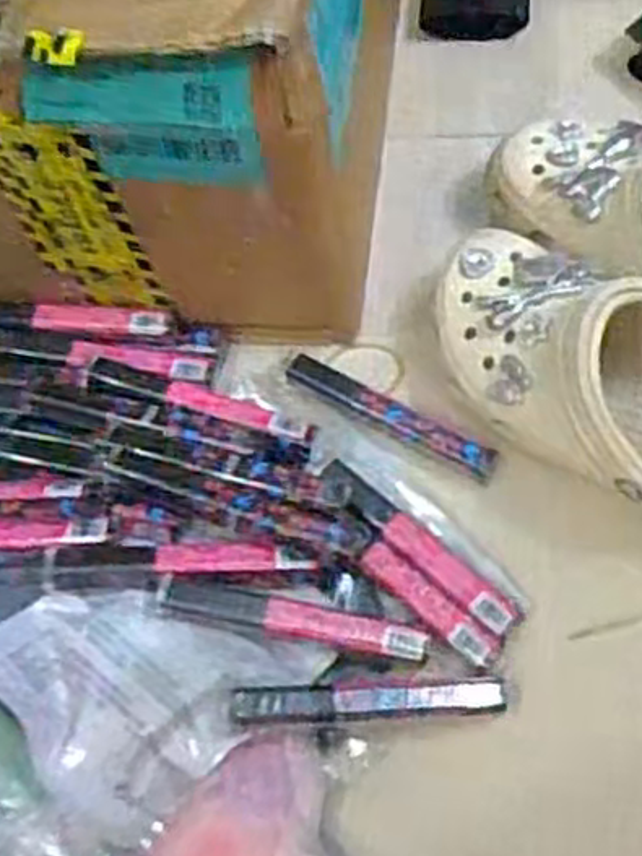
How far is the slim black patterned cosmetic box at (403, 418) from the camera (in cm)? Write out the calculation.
Edges: (285, 366), (495, 469)
Physical size ~ 12.4 cm
Size in pixels = sqrt((495 - 285)**2 + (469 - 366)**2) = 234 px
Focal length ~ 1090 px
Depth = focal length * physical size / size in pixels = 1090 * 12.4 / 234 = 57.8 cm
